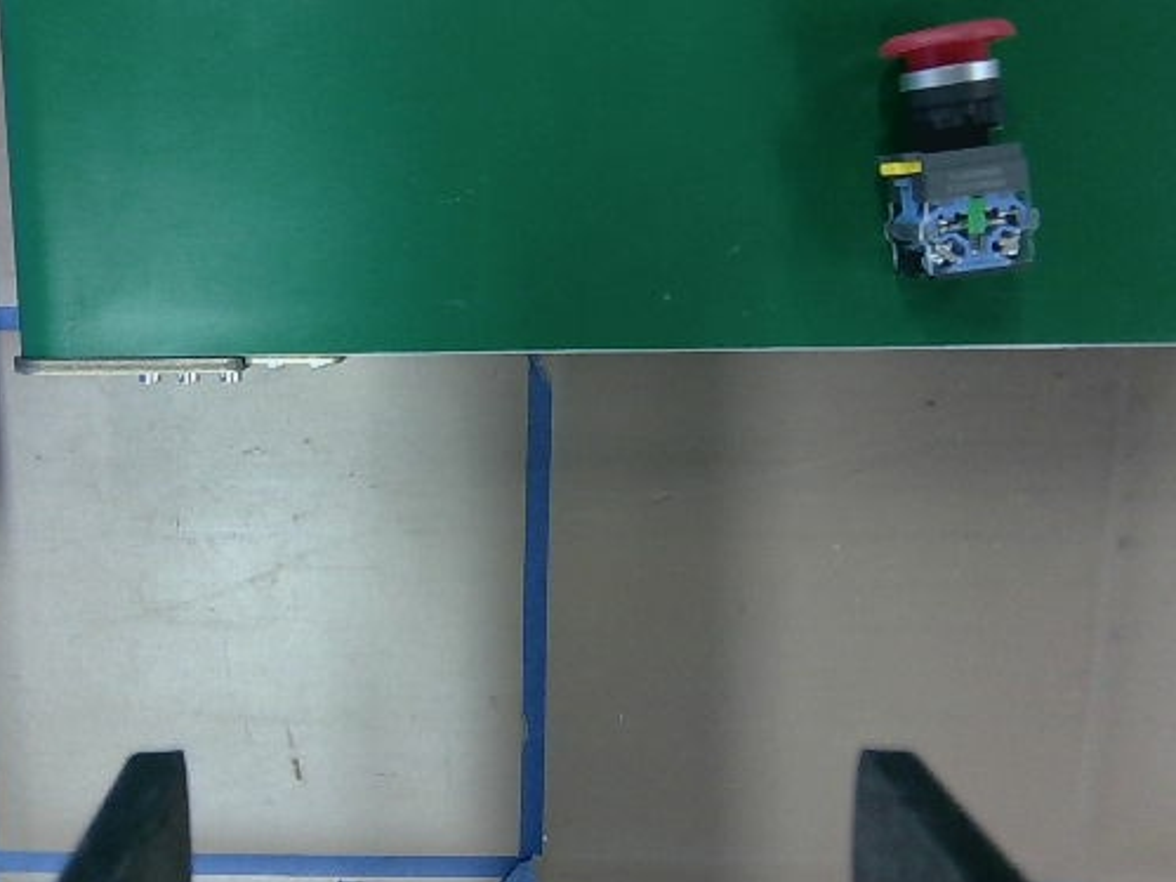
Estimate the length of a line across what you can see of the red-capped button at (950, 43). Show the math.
True size ≈ 4.2 cm
Endpoints: (882, 54), (1015, 34)
Size in the image = √((1015 − 882)² + (54 − 34)²) = 134 px
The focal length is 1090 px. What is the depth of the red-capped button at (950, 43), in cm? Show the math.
Depth = focal length × true size / size in the image = 1090 × 4.2 / 134 = 34.2 cm
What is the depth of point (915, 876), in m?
0.126
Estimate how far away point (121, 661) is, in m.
0.466
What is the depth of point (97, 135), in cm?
37.0
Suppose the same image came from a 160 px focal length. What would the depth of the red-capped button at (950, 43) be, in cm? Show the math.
Depth = focal length × true size / size in the image = 160 × 4.2 / 134 = 5.0 cm
